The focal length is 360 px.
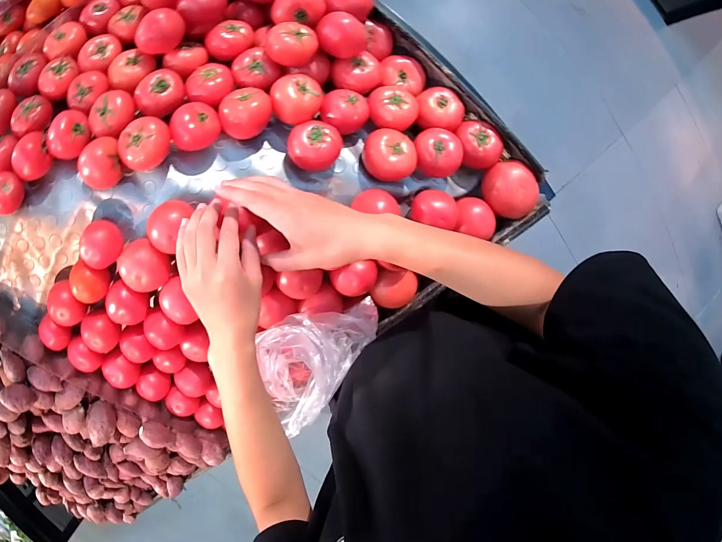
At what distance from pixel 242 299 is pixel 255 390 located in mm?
112

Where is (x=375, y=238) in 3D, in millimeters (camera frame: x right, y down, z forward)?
(15, -33, 374)

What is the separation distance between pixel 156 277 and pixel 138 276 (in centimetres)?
2.5

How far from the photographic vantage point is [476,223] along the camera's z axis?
1.718 ft

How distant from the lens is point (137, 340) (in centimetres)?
46.8

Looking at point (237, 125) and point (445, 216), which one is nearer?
point (237, 125)

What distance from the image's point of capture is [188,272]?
1.178 feet

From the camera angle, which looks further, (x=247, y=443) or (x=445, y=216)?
(x=445, y=216)

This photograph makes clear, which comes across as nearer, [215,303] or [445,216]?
[215,303]

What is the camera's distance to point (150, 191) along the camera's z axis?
405 mm

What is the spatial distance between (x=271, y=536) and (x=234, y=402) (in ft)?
0.563

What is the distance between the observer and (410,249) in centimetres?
37.9

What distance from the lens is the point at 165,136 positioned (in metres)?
0.368

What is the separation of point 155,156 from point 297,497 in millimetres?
468

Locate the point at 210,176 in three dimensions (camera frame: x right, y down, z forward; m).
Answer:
(-0.191, -0.126, 0.427)

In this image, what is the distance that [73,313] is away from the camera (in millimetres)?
406

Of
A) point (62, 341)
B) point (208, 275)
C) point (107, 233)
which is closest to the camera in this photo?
point (208, 275)

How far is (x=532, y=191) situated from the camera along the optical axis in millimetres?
496

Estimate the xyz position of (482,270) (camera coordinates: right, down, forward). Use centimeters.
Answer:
(13.3, -0.3, 38.3)

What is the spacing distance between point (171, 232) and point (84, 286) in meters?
0.161

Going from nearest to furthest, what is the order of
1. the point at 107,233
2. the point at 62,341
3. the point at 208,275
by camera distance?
the point at 208,275, the point at 107,233, the point at 62,341

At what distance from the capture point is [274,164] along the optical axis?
1.483 ft

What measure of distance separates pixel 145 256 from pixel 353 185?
0.955 ft
